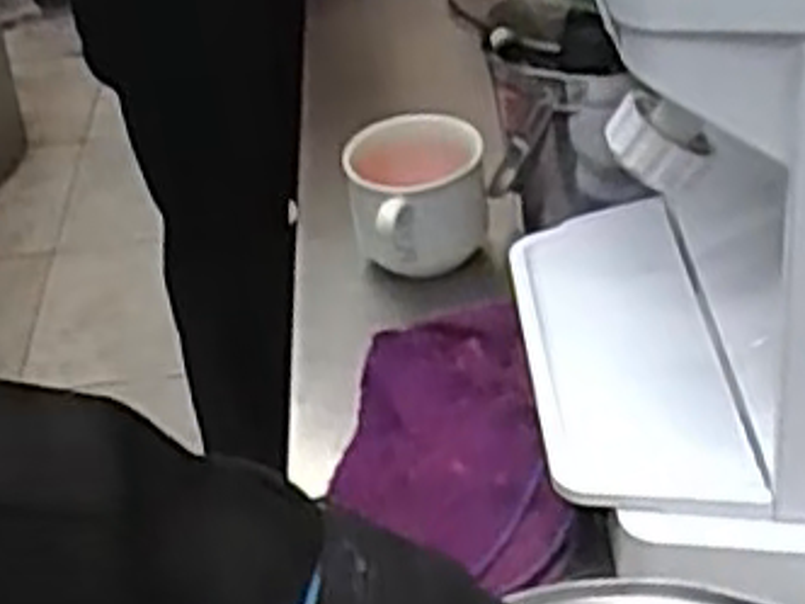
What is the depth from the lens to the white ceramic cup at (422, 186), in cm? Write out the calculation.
Edges: (414, 113), (414, 279)
Physical size across the view ~ 9.9 cm
Size in the image = 279 - 113 = 166 px
Focal length ~ 1400 px
Depth = focal length * physical size / size in the image = 1400 * 9.9 / 166 = 83.5 cm
